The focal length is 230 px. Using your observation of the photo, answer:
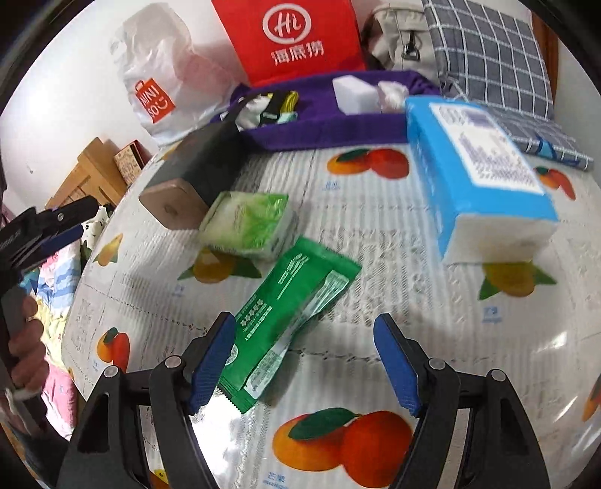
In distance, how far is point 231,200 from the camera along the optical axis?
0.652 ft

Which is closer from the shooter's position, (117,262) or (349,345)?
(349,345)

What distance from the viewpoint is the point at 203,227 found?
189mm

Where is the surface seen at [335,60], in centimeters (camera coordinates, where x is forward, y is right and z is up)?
(30.0, 5.3, 34.5)

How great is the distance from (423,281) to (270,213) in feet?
0.41

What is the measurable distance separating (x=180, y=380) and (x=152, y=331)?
0.15m

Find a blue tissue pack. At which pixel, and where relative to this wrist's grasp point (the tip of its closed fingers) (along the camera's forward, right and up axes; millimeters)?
(468, 169), offset (-21, 99, 89)

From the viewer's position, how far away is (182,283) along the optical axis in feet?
0.63

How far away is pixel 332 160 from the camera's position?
229 mm

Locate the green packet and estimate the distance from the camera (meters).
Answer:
(289, 319), 0.143 meters

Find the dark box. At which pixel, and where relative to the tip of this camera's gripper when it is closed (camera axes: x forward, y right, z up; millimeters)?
(199,173), offset (64, -101, 114)

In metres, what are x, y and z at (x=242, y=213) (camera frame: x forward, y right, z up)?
(0.187, -0.052, 0.036)

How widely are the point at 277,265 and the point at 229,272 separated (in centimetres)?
4.5

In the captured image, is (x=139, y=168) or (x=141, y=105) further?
(x=139, y=168)

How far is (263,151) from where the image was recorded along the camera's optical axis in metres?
0.27

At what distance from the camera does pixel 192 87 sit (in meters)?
0.31

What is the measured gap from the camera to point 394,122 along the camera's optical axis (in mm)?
203

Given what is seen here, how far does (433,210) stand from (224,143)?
0.22 meters

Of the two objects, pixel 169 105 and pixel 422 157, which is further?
pixel 169 105

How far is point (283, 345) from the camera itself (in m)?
0.14

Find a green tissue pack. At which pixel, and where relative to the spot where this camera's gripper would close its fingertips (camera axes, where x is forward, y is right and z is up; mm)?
(248, 223), offset (51, -46, 62)
